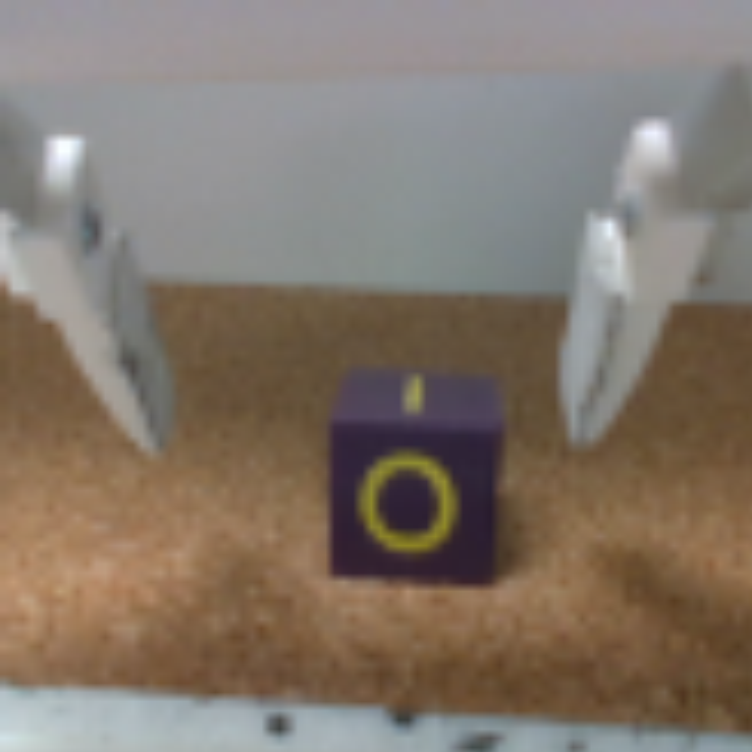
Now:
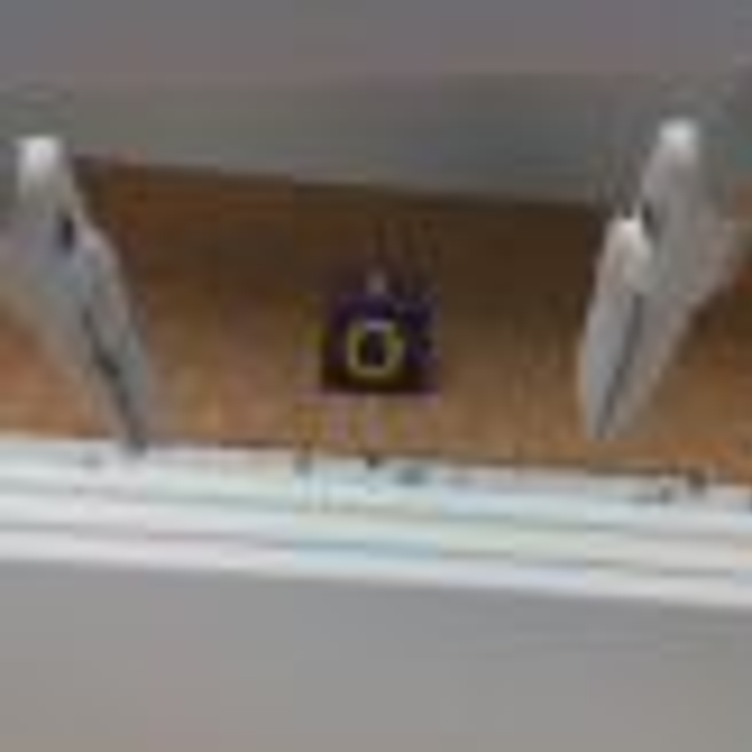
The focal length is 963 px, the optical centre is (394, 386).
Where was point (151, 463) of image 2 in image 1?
[13, 717]
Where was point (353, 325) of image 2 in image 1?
[375, 463]
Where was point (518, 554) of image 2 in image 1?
out of view
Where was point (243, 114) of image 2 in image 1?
[285, 208]
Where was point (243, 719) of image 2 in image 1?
out of view
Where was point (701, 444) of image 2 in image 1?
out of view
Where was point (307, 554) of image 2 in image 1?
out of view
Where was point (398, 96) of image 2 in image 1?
[477, 174]
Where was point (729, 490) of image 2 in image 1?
out of view
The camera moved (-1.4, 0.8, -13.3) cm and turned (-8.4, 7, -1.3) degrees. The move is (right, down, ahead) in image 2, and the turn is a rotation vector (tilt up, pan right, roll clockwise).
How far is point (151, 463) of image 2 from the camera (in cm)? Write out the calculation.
Same point in image 1: (13, 717)
Lens distortion: small
Corrected for the turn = (13, 717) rotated by (8.4, -7, 1.3) degrees = (-119, 570)
Disparity in x = -119 − 151 = -270 px
Pixels from centre = -119 − 394 = -513 px
Depth = (focal length × move right − pixels from centre × move ahead) / disparity = (963 × (-1.4) − (-513) × (-13.3)) / (-270) = (-1348.2 − 6822.9) / (-270) = -8171.1 / (-270) = 30.3 cm
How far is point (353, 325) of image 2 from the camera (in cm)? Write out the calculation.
Same point in image 1: (375, 463)
Lens distortion: small
Corrected for the turn = (375, 463) rotated by (8.4, -7, 1.3) degrees = (256, 320)
Disparity in x = 256 − 353 = -97 px
Pixels from centre = 256 − 394 = -138 px
Depth = (focal length × move right − pixels from centre × move ahead) / disparity = (963 × (-1.4) − (-138) × (-13.3)) / (-97) = (-1348.2 − 1835.4) / (-97) = -3183.6 / (-97) = 32.8 cm
